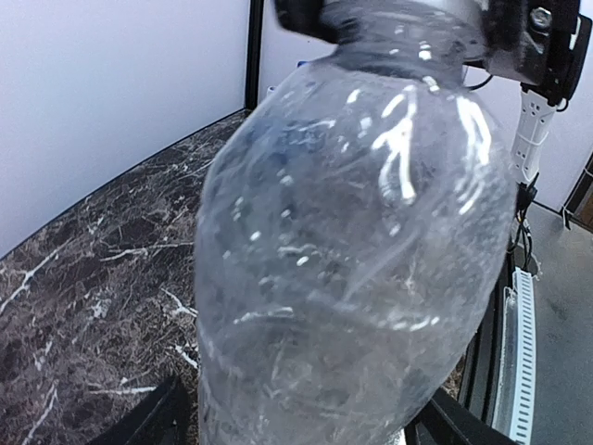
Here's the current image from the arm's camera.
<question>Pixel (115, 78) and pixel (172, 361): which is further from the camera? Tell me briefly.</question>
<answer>Of the pair pixel (115, 78) and pixel (172, 361), the one farther out is pixel (115, 78).</answer>
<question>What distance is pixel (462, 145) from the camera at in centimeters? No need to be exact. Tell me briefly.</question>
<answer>Pixel (462, 145) sits 5 cm from the camera.</answer>
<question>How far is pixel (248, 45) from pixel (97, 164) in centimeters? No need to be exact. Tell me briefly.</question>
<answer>The 3D distance between pixel (248, 45) and pixel (97, 164) comes to 58 cm.</answer>
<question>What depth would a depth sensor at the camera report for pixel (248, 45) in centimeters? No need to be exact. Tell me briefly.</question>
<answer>From the lens, pixel (248, 45) is about 86 cm away.</answer>
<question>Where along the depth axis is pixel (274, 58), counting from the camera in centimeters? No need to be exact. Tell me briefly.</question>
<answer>The estimated depth of pixel (274, 58) from the camera is 87 cm.</answer>
